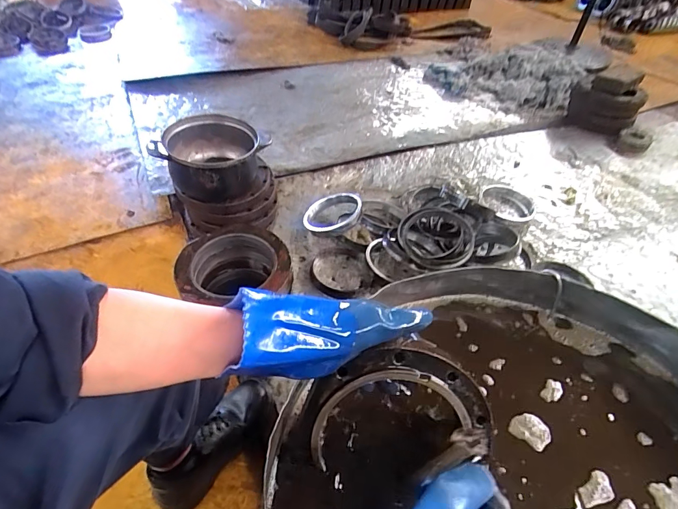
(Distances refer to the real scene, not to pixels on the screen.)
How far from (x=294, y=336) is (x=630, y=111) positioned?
1.72 m

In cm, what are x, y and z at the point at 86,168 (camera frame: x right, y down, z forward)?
(-88.8, -30.2, 134.7)

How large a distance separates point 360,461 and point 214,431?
1.159 feet

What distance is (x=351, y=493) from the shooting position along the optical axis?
0.43m

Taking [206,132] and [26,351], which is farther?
[206,132]

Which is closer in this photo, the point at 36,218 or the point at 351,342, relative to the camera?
the point at 351,342

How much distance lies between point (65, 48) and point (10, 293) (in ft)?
8.17

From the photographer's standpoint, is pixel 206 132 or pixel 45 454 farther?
pixel 206 132

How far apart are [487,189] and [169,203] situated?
3.331ft

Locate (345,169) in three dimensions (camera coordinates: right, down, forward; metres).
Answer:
(0.020, -0.286, 1.321)

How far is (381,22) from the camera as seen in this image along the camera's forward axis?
2.23 m

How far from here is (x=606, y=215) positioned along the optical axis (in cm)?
127.2

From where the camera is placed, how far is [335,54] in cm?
228.9

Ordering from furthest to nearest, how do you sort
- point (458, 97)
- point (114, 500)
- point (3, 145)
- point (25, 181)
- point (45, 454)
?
point (458, 97), point (3, 145), point (25, 181), point (114, 500), point (45, 454)

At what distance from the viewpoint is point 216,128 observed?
3.428 feet

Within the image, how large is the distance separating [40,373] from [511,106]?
190.2 cm

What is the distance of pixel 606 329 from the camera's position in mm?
583

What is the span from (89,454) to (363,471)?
280mm

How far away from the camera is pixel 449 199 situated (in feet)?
3.56

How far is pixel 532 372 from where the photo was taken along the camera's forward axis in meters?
0.54

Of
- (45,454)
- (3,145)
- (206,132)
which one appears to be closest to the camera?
(45,454)

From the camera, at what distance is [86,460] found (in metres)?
0.35

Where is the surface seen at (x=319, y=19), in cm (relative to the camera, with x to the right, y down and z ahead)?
(-12.3, -145.7, 242.9)
